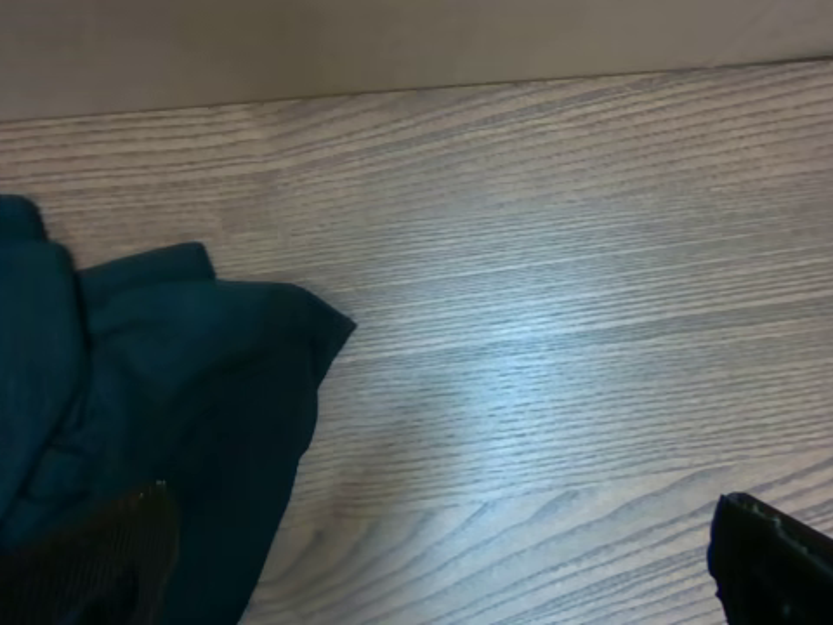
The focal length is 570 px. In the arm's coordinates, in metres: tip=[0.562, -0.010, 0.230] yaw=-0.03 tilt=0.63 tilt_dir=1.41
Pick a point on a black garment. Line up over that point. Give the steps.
Black garment: pixel (106, 379)
Spot straight below the gripper: (403, 438)
Error right in the image ≈ -0.160 m
Error up in the image ≈ 0.031 m
Image right, in the arm's axes = (cos(yaw), sin(yaw)) = (cos(-0.03), sin(-0.03)) = (1.000, -0.030)
Image up, in the arm's axes = (-sin(yaw), cos(yaw)) = (0.030, 1.000)
Move = error right × image right + error up × image up = -0.160 × (1.000, -0.030) + 0.031 × (0.030, 1.000) = (-0.159, 0.036) m
New position = tip + move = (0.562, -0.010) + (-0.159, 0.036) = (0.403, 0.026) m
Distance to move = √((-0.159)² + 0.036²) = 0.163 m
Lined up to begin with (within 0.02 m)? 0.163 ≥ 0.02, so no
